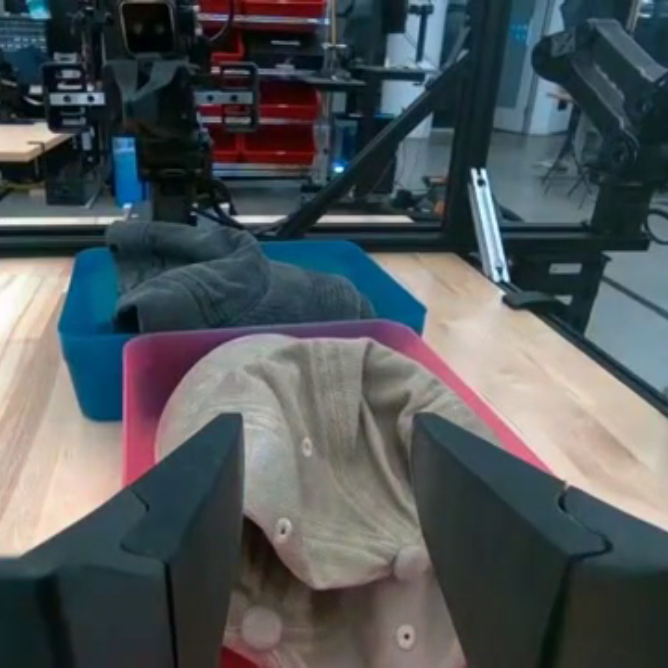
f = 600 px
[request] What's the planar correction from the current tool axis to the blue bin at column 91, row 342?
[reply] 129 millimetres to the left; 77 millimetres down.
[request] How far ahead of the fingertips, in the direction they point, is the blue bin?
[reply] About 263 millimetres.
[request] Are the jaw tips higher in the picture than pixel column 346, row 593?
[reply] Yes.
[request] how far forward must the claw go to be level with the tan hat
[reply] About 144 millimetres.
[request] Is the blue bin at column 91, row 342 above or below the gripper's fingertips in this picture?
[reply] Above.
